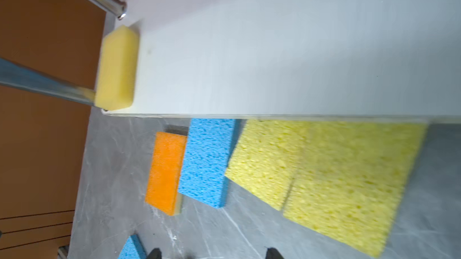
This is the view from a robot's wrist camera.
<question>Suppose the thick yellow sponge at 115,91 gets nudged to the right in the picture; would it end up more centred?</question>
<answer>Yes.</answer>
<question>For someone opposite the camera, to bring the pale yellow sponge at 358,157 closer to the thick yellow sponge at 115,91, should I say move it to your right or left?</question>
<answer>Right.</answer>
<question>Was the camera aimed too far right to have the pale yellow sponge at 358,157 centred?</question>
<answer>No.</answer>
